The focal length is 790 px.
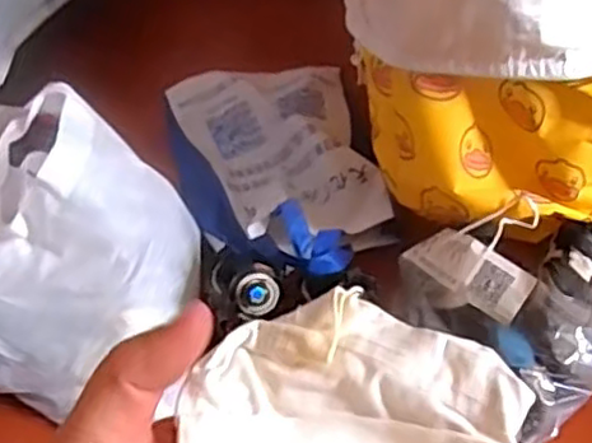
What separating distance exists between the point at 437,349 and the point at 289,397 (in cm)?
5.0

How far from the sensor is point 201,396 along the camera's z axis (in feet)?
0.82

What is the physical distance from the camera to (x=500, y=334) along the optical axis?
0.82 m

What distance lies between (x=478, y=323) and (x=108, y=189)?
1.358 ft

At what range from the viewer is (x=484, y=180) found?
2.938 ft

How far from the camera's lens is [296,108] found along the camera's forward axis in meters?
1.13

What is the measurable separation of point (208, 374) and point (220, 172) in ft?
2.93

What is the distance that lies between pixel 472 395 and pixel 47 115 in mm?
772

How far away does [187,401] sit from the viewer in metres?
0.25

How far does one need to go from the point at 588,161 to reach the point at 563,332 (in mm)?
209

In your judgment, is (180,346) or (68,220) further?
(68,220)

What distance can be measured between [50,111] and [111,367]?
74.6 centimetres

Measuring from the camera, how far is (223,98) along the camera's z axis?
1.21 metres

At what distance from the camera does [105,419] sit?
0.23m

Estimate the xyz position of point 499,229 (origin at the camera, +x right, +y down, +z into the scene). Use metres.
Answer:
(0.228, 0.009, 0.861)

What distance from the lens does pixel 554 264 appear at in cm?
85.9

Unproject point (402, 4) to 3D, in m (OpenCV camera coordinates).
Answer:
(0.113, -0.223, 0.825)

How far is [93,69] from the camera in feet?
4.21

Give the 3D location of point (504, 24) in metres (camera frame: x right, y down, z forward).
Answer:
(0.207, -0.195, 0.769)
